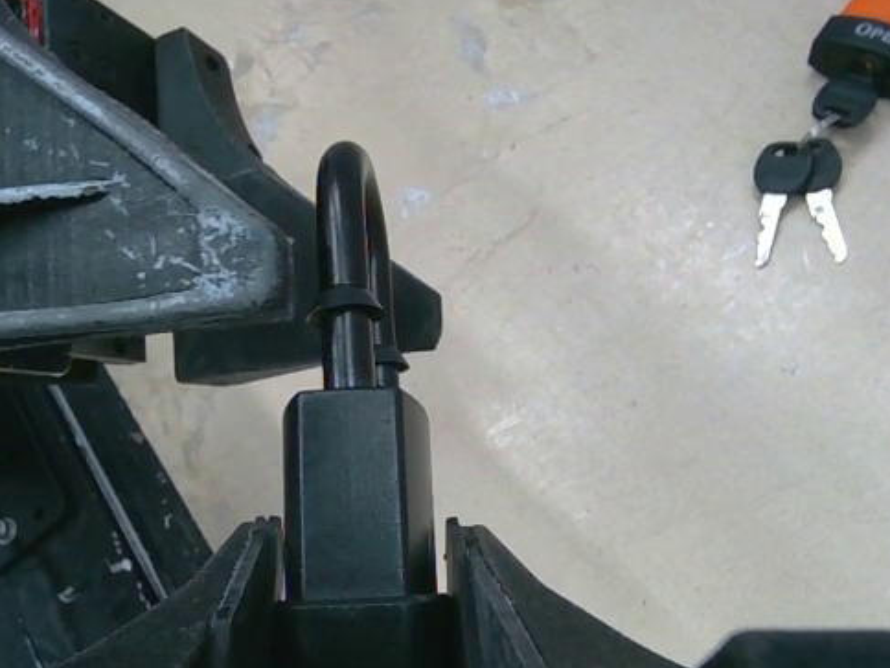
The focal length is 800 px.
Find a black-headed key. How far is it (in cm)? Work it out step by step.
Pixel: (822, 151)
Edges: (820, 138), (827, 248)
Span in the image = sqrt((827 - 820)^2 + (248 - 138)^2) = 110 px
Actual span ≈ 4.7 cm
Distance = focal length * actual span / span in the image = 800 * 4.7 / 110 = 34.2 cm
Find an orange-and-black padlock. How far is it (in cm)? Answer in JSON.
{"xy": [878, 48], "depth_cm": 31.8}
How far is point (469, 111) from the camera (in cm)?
40.4
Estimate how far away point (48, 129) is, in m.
0.138
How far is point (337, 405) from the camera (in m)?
0.119
